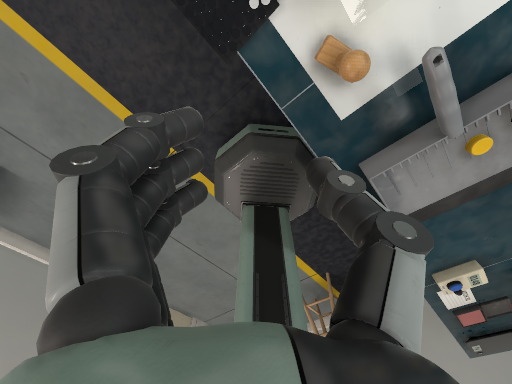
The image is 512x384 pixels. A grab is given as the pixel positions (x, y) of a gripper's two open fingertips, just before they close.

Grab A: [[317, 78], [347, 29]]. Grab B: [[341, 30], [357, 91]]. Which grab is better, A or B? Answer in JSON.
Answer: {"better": "B", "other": "slips"}

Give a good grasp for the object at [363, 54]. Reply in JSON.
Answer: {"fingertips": [[336, 87], [363, 37]]}

